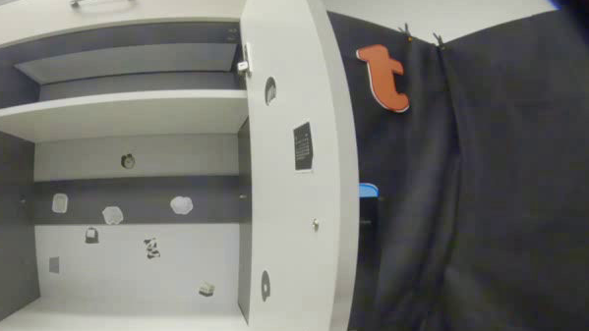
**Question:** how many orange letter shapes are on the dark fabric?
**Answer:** just one

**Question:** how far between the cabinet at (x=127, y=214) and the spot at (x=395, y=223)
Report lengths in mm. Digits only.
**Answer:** 808

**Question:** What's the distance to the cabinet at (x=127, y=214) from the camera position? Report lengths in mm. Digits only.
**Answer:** 636

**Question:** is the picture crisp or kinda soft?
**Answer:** kinda soft and blurry

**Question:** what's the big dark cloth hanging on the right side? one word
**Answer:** curtain

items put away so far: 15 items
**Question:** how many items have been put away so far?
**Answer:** 15 items

